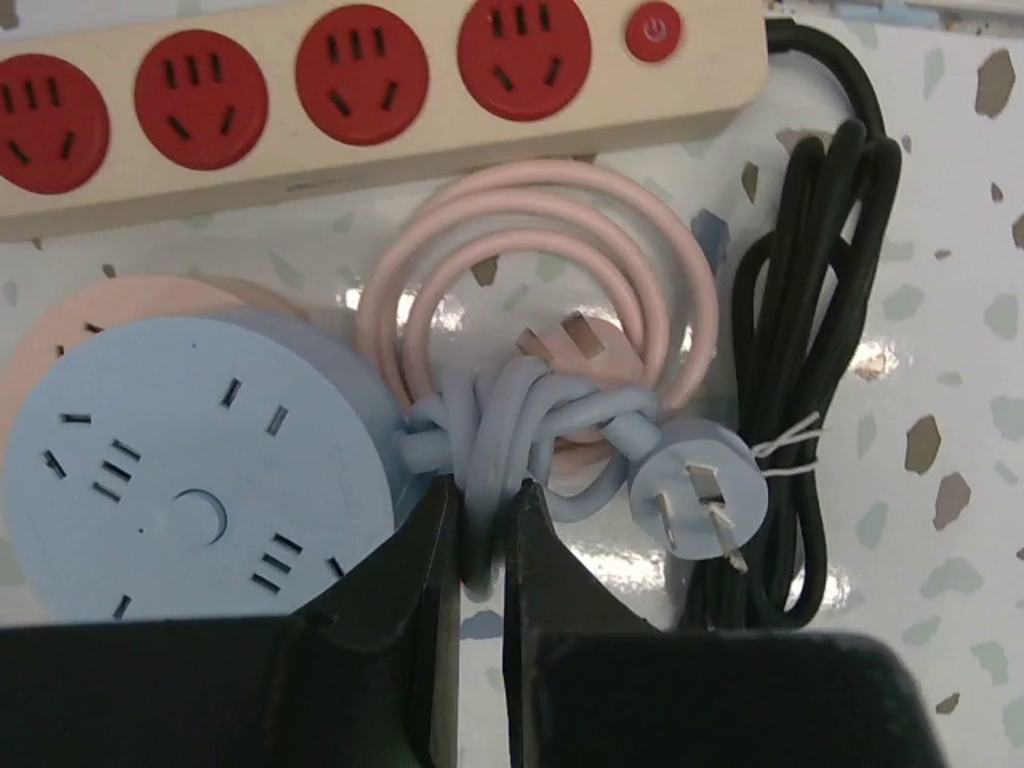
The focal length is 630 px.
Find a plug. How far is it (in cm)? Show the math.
Location: (698, 488)
Edges: (633, 466), (765, 515)
Apparent span = √((765 - 633)² + (515 - 466)²) = 141 px
Real span ≈ 3.8 cm
Depth = focal length · real span / apparent span = 630 · 3.8 / 141 = 17.0 cm
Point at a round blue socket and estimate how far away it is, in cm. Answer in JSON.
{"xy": [197, 472], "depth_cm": 14.5}
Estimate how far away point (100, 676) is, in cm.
3.1
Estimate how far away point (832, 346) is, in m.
0.17
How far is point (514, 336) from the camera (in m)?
0.21
